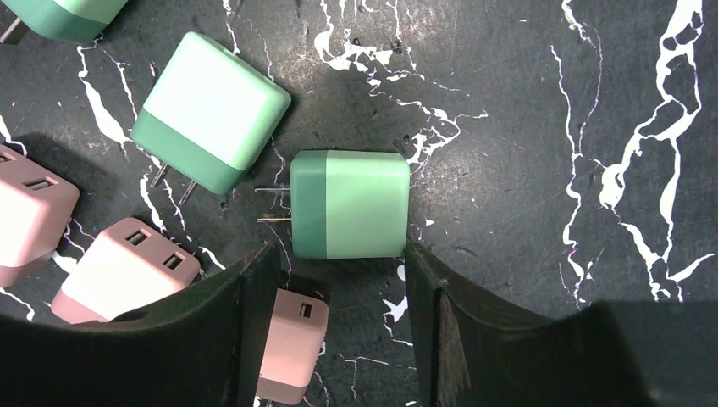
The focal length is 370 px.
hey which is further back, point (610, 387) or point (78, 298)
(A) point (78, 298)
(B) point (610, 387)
A
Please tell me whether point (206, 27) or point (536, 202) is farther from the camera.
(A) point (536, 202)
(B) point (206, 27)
A
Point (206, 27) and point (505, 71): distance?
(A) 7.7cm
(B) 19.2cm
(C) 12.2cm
C
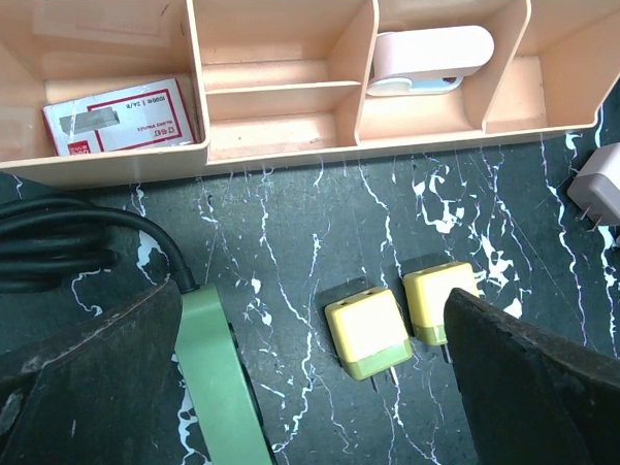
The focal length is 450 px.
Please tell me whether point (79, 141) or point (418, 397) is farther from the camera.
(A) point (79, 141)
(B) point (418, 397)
B
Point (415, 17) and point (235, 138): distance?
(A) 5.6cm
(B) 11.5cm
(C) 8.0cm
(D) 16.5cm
B
